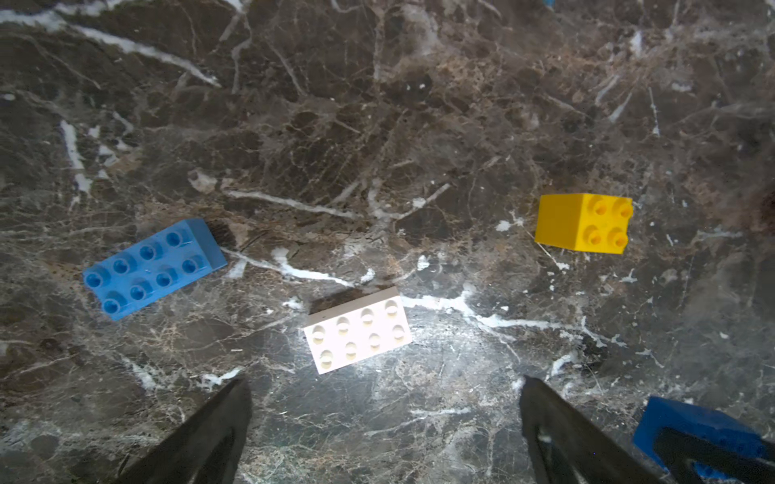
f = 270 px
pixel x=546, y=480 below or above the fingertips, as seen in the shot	below
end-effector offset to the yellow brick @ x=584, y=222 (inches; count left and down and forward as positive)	-4.6, -1.1, +3.3
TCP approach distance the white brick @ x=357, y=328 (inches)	2.7
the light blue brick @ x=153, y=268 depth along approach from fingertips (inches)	2.8
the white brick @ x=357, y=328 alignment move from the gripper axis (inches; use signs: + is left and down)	+0.7, +1.4
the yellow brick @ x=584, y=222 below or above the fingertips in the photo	above
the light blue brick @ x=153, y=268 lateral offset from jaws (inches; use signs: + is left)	+5.2
